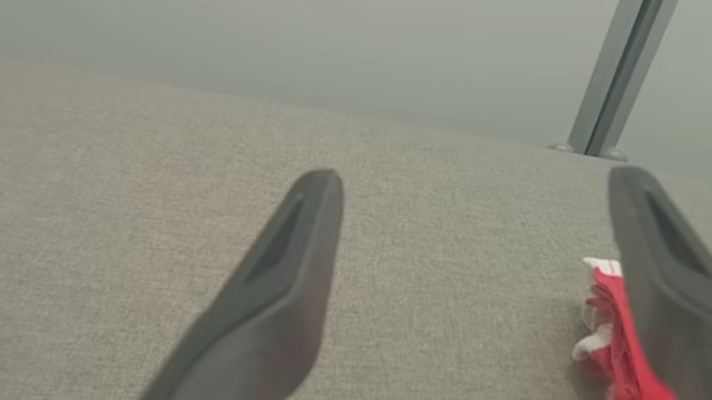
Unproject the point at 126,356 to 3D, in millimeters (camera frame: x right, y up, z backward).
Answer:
(-78, -54, -257)

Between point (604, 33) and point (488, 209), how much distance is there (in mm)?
432

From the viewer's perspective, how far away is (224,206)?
341mm

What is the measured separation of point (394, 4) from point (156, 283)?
1.575 ft

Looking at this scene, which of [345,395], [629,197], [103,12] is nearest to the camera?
[629,197]

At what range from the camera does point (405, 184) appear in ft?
1.265

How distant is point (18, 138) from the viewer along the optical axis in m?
0.367

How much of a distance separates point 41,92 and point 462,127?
1.514 ft

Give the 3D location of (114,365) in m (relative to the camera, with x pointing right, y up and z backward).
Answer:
(-0.081, -0.056, -0.253)

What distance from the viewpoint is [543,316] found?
0.301 m

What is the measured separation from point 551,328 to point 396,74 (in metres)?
0.481

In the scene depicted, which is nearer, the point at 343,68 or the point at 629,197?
the point at 629,197

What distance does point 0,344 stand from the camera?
10.06 inches

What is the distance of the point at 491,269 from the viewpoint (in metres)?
0.326

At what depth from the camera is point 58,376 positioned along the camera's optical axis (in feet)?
0.812

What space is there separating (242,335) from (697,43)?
2.584 feet

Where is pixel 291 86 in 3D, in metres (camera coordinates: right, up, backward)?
(-0.067, 0.123, -0.740)

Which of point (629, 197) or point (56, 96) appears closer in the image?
point (629, 197)

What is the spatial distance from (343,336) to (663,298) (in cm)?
20.9

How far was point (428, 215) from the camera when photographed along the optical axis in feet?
1.185

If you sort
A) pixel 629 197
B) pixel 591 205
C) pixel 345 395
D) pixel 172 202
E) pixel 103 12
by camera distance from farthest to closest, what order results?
1. pixel 103 12
2. pixel 591 205
3. pixel 172 202
4. pixel 345 395
5. pixel 629 197

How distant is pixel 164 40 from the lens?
2.345ft

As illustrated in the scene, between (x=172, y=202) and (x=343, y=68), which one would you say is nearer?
(x=172, y=202)
